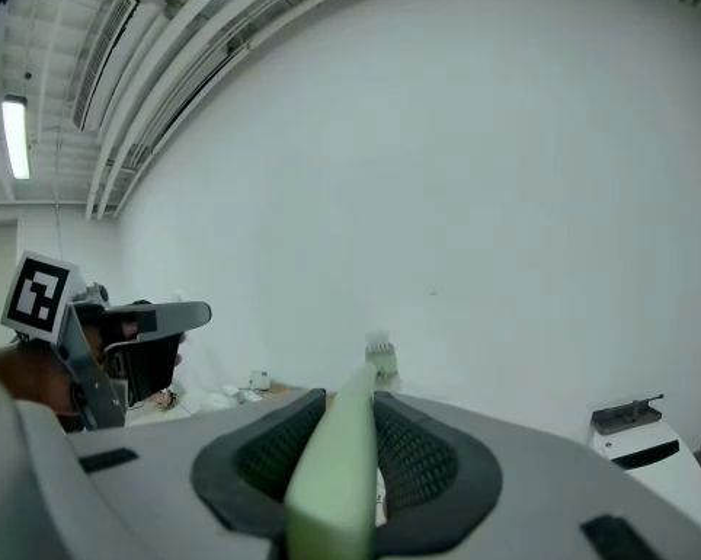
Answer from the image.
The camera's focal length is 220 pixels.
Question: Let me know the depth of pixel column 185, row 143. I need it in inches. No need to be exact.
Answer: 50 inches

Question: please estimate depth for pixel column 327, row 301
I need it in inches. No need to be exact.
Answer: 33 inches

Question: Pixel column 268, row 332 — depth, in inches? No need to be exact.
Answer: 40 inches

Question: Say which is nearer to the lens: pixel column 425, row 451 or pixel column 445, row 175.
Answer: Pixel column 425, row 451

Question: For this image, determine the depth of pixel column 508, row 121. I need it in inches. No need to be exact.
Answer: 21 inches

